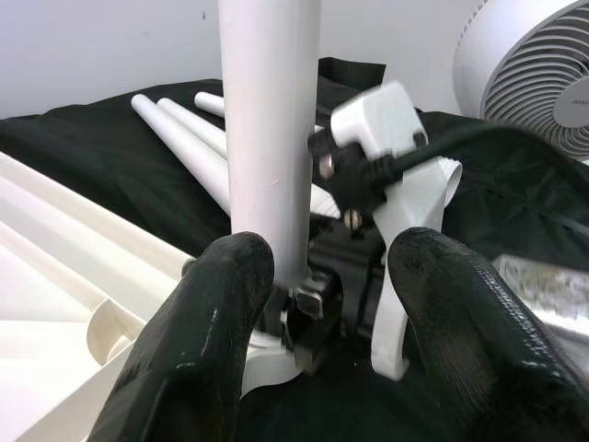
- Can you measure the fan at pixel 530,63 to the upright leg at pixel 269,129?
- 430 millimetres
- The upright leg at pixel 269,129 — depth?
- 133 millimetres
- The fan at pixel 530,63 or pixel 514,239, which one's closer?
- Pixel 514,239
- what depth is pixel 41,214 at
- 260 millimetres
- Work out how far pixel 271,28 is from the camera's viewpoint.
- 123 millimetres
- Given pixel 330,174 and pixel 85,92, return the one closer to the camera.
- Pixel 330,174
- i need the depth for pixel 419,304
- 83 millimetres
